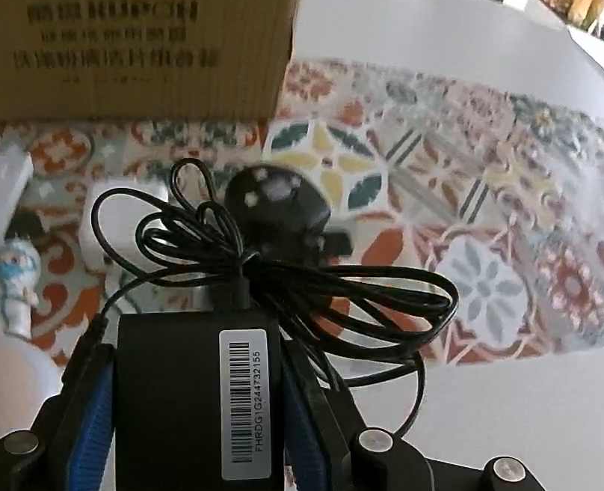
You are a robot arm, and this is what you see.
Depth ordering question: the spot at (194, 305) in front of the spot at (450, 75) relative to the camera?
A) No
B) Yes
Answer: B
How far from the spot at (194, 305) is the spot at (299, 197)?
A) 31 mm
B) 51 mm
C) 133 mm
D) 82 mm
Answer: D
Please tell me the depth of the spot at (102, 85) as seen from the camera.
A) 266 mm
B) 387 mm
Answer: A
Please report the distance between the lens and the spot at (299, 197).
A) 76 mm
B) 139 mm
C) 41 mm
D) 255 mm
Answer: D
Estimate the camera's range to the spot at (516, 402).
A) 1035 mm
B) 240 mm
C) 2151 mm
D) 498 mm
Answer: B
Report the point-to-point distance between the spot at (102, 85) and the spot at (450, 75).
A) 741 mm
B) 346 mm
C) 1587 mm
D) 162 mm
Answer: B
